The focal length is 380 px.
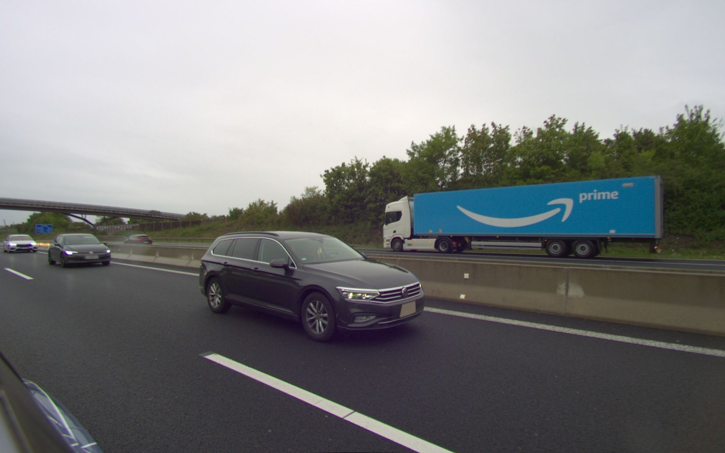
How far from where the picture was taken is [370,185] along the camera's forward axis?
46.6m

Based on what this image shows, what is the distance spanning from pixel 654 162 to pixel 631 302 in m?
28.1

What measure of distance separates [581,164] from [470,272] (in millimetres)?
26590

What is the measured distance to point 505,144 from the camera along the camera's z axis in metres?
34.9

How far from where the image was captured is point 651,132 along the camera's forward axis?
33350 millimetres

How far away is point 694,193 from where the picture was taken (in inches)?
662

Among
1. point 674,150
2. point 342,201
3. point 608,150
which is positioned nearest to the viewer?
point 674,150

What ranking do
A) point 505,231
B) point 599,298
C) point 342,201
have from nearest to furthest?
point 599,298 → point 505,231 → point 342,201

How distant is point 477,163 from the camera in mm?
35417

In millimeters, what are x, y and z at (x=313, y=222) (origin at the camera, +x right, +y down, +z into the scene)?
(-5459, -316, 47905)

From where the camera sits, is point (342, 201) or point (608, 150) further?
point (342, 201)

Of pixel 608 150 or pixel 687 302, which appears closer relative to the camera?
pixel 687 302

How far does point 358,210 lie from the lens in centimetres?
4303

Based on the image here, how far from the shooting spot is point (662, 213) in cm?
1754

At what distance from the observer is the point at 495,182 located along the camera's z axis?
34.4 metres

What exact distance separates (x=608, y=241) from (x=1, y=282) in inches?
991

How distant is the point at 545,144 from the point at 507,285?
28.0m

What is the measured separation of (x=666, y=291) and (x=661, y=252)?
21735 millimetres

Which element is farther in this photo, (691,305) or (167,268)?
(167,268)

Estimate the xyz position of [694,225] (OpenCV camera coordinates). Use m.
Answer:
(15.07, 0.01, 16.81)

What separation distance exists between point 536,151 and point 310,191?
31.4 meters

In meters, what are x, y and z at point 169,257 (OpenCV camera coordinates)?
(-8.49, 1.42, 17.07)

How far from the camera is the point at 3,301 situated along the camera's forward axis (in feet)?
27.8
